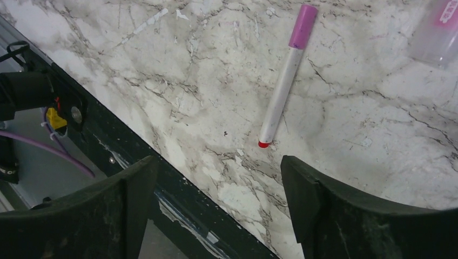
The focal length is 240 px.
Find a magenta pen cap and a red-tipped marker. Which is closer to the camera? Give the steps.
Magenta pen cap: pixel (307, 13), depth ≈ 17.3 cm
Red-tipped marker: pixel (263, 145), depth ≈ 21.8 cm
Comparison: 17.3 < 21.8
Answer: magenta pen cap
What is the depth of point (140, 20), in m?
0.268
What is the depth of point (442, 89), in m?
0.150
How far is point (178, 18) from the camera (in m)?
0.241
